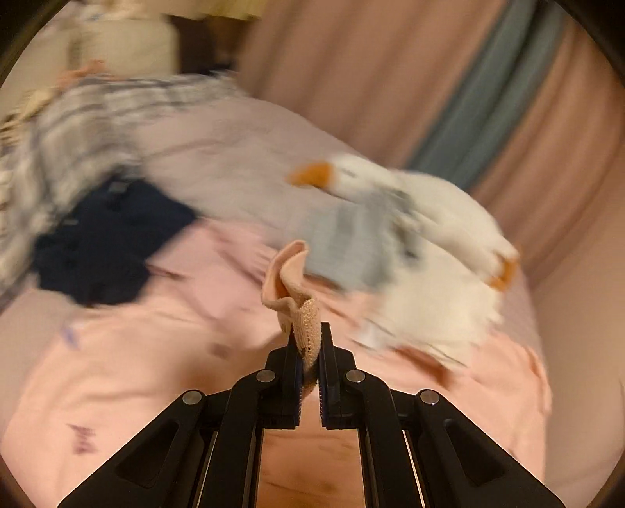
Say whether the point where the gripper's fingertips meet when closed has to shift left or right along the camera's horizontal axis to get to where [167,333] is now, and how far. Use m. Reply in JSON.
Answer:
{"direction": "left", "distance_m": 0.226}

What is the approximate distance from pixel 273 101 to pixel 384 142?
2.153 ft

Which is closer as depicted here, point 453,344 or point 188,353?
point 188,353

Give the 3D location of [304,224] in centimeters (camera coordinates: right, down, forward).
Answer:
(-1.0, -9.5, 59.2)

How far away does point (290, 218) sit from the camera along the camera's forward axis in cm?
58.5

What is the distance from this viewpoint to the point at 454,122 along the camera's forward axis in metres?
0.956

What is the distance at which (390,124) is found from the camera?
1071mm

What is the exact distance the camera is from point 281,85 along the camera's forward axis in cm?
102.2

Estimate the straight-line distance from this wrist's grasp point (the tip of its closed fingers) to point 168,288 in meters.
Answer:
0.322

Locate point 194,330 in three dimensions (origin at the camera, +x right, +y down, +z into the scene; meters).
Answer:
(-0.184, 0.110, 0.341)

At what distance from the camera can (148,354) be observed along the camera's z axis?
0.288 meters

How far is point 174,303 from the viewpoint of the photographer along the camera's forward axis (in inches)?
13.63

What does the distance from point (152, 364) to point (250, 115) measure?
2.761 ft

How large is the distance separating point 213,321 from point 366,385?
1.125ft

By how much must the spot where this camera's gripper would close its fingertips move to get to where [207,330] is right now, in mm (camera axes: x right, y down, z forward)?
(-163, 75, 219)

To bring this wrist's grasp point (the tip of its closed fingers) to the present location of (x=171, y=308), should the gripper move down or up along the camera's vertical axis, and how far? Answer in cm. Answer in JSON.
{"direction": "down", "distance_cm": 4.2}

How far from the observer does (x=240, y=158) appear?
0.633m

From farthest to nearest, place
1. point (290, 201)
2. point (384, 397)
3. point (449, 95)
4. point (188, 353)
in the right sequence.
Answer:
point (449, 95)
point (290, 201)
point (188, 353)
point (384, 397)

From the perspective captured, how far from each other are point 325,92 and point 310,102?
0.101 m

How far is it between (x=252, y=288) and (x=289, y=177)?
0.433 m

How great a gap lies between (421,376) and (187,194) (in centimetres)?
70.2

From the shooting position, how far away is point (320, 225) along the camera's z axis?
23.82 inches

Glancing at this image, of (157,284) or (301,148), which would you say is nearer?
(157,284)

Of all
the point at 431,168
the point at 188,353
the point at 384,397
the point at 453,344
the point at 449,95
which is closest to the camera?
the point at 384,397

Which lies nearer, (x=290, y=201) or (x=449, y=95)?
(x=290, y=201)

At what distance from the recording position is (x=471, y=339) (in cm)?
44.7

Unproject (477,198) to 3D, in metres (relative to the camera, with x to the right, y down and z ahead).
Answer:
(1.065, -0.405, 1.187)
